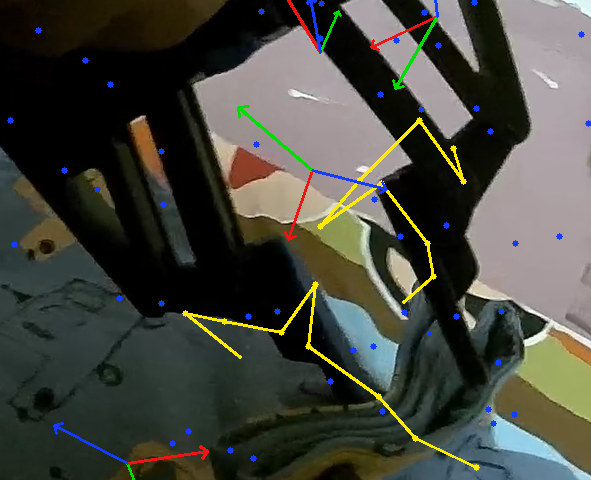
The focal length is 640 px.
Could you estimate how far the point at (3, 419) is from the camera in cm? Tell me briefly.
Roughly 17.7 cm.
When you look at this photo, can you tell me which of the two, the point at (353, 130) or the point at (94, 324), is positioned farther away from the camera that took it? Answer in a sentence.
The point at (353, 130) is further.
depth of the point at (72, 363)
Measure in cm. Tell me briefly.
Roughly 21.1 cm.
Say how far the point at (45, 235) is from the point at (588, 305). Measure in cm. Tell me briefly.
About 45.7 cm.
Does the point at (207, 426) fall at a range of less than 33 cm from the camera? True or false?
true
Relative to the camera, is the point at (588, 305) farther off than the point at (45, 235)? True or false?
true
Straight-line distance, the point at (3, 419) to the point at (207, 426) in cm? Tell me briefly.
Straight line: 7.0 cm.
